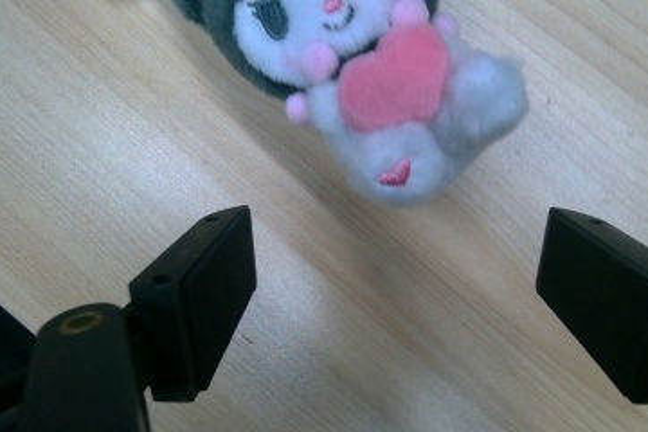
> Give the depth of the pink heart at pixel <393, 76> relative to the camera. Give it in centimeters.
9.5 centimeters.
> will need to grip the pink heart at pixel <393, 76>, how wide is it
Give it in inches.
1.0 inches.
